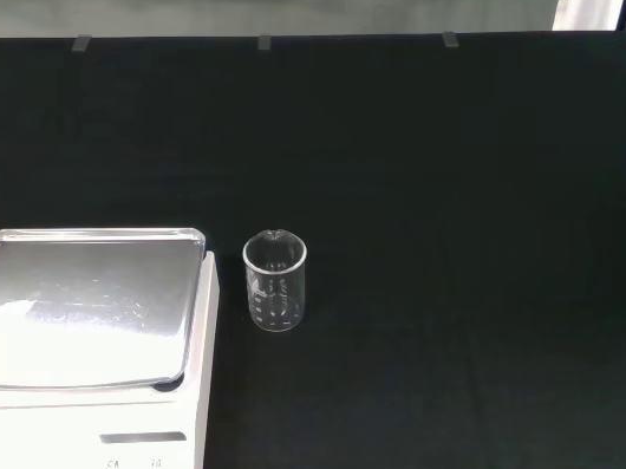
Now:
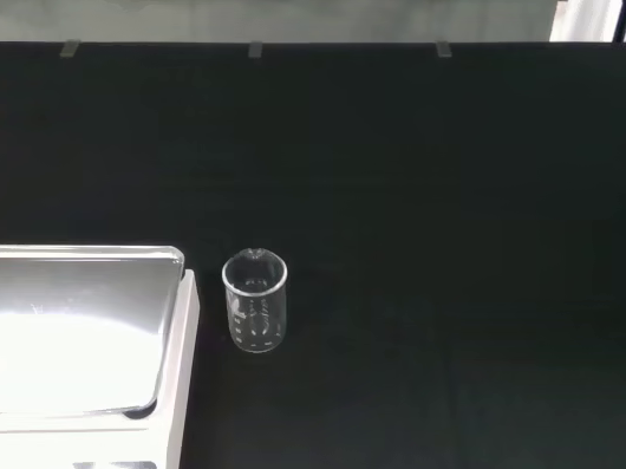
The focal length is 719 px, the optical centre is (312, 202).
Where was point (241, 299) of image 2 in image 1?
[261, 279]
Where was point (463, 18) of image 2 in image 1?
[466, 11]
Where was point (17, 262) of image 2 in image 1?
[41, 245]
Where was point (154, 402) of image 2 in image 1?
[181, 375]
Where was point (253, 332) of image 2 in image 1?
[272, 313]
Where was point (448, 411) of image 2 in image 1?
[466, 385]
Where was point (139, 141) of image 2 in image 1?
[153, 131]
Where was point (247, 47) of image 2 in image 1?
[256, 40]
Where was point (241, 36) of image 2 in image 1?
[246, 31]
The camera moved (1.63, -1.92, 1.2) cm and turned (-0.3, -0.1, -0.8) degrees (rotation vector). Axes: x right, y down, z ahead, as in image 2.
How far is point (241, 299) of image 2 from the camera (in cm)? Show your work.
Match in image 1: (261, 279)
Lens distortion: small
With the camera's turn undone = (261, 279) rotated by (0.3, 0.1, 0.8) degrees = (261, 274)
Parallax in y = 274 - 299 = -25 px
Pixels from centre = 274 - 202 = 72 px
Depth = (focal length · move down - pixels from centre · move ahead) / parallax = (719 · (-1.92) - 72 · 1.2) / (-25) = (-1380.48 - 86.4) / (-25) = -1466.88 / (-25) = 58.7 cm
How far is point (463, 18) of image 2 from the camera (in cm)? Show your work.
Match in image 1: (466, 11)
Lens distortion: small
With the camera's turn undone = (466, 11) rotated by (0.3, 0.1, 0.8) degrees = (470, 9)
Parallax in y = 9 - 18 = -9 px, too small to triangulate
Depth by eye ≈ 134.5 cm
